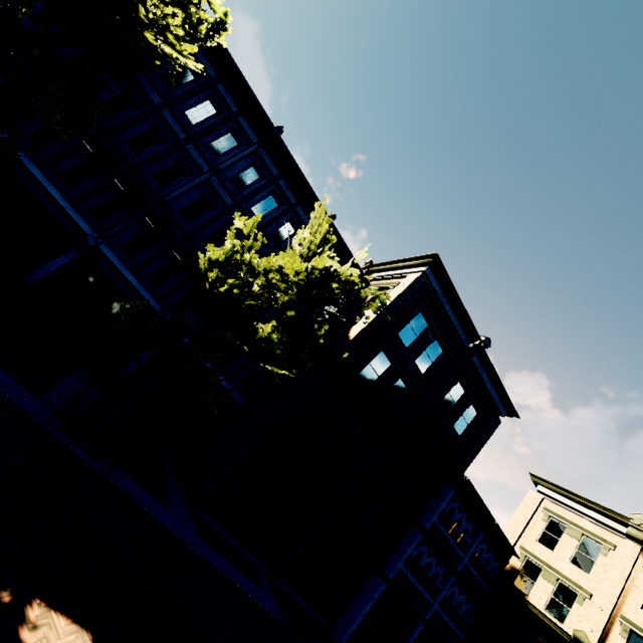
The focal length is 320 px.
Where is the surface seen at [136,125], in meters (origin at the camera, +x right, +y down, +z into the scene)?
(-8.07, -8.55, 13.99)

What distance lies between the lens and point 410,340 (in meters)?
16.3

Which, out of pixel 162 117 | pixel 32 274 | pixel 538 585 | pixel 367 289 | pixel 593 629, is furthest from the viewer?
pixel 538 585

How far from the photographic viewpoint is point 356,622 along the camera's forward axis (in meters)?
14.7

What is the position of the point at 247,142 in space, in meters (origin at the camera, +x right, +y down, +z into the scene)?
(-3.69, -8.95, 16.05)

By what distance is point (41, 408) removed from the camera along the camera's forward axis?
8289mm

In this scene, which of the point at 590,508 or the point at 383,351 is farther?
the point at 590,508

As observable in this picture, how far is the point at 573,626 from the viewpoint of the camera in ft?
54.0

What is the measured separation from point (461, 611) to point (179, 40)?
28500 millimetres

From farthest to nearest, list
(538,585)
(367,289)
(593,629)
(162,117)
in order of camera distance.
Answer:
(538,585) > (593,629) > (162,117) > (367,289)

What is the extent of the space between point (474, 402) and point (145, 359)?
17.5 meters

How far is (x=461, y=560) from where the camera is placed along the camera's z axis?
17.8 metres

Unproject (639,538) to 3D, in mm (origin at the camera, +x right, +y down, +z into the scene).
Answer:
(17170, 11690, 17359)

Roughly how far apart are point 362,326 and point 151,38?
12.2 meters

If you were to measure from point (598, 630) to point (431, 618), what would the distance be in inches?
311

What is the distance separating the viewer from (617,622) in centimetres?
1584

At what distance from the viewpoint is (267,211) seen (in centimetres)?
1681

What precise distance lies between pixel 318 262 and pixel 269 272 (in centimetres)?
163

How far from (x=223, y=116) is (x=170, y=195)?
15.9 feet

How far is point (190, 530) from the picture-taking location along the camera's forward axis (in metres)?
10.2

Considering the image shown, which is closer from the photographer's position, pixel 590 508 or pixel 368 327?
pixel 368 327

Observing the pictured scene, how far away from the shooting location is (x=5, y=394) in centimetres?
746

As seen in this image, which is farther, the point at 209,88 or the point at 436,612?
the point at 436,612
